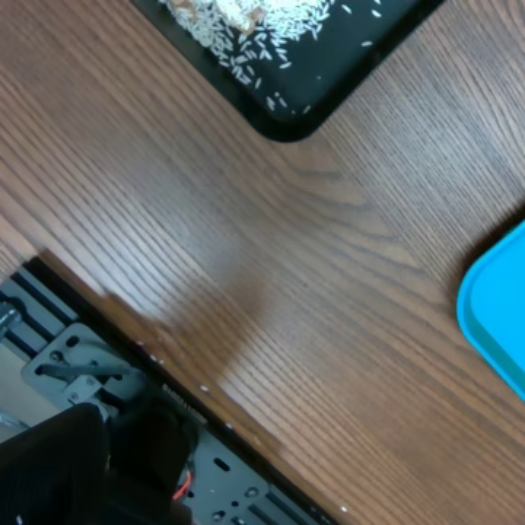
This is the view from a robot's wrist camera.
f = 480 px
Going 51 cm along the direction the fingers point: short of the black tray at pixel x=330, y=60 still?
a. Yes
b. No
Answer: b
